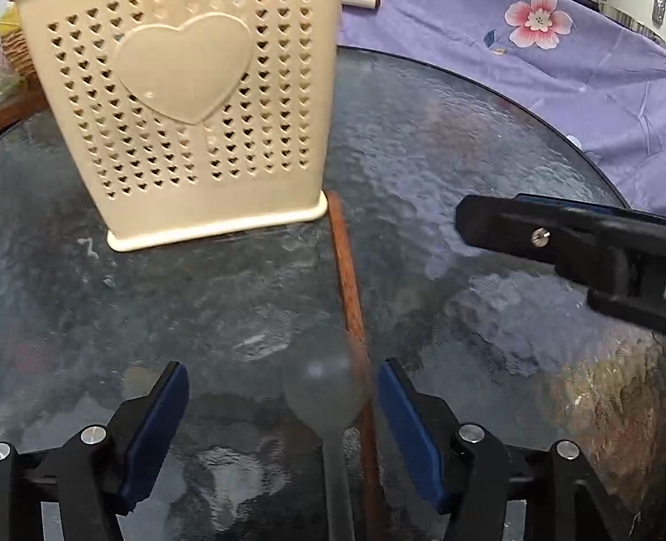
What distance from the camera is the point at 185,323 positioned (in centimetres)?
15.6

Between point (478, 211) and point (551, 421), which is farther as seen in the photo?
point (551, 421)

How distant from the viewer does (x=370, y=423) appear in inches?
5.29

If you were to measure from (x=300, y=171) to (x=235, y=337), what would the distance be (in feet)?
0.30

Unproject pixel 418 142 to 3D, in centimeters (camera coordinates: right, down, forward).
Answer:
(7.6, -11.0, 28.8)

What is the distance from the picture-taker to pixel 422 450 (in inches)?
2.92

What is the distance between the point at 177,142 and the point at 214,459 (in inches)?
5.47

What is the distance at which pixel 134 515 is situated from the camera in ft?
0.31

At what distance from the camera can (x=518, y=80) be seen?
1.813 feet

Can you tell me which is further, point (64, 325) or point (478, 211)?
point (64, 325)

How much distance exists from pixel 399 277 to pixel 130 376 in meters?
0.14

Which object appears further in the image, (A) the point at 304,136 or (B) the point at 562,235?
(A) the point at 304,136

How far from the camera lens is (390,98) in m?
0.35

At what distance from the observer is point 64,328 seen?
14.4cm

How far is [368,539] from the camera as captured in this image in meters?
0.10

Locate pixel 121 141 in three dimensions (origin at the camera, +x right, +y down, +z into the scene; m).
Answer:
(-0.095, -0.060, 0.134)

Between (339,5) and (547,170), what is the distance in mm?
269
